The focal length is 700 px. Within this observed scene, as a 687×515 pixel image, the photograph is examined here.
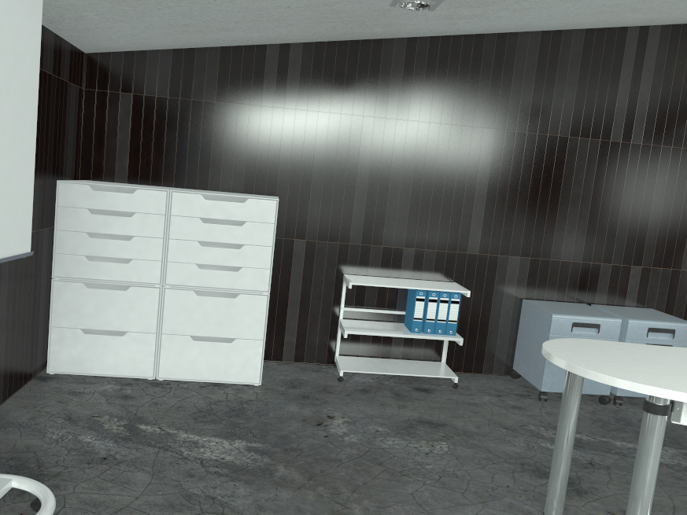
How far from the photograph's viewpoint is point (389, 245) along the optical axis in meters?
4.89

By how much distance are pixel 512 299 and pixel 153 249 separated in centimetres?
253

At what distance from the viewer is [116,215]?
4.66 metres

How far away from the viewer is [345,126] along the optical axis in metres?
4.76

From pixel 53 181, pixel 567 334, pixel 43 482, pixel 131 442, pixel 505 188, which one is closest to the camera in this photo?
pixel 43 482

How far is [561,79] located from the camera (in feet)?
16.0

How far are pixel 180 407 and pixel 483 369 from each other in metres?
2.30

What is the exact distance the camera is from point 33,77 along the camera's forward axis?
2.46 m

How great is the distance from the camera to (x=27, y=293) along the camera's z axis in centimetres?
384

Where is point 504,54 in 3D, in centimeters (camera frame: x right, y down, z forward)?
(111, -140, 482)

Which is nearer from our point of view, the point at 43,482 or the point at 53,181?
the point at 43,482

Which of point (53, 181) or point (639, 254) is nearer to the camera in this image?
point (53, 181)

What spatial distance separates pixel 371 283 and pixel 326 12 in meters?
1.69

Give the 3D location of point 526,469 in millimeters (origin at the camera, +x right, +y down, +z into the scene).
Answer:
(889, 1034, 3396)

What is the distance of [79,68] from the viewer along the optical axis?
4462 mm

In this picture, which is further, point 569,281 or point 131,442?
point 569,281

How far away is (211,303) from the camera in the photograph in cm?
423

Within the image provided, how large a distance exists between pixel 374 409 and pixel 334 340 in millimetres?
944

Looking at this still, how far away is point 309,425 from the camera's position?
12.2 ft

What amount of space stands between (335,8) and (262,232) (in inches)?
53.0

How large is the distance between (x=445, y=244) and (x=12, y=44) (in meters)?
3.25

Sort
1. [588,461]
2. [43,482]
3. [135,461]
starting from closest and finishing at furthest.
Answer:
[43,482], [135,461], [588,461]

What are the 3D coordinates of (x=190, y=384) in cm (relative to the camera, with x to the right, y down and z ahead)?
(-93, 77, 426)
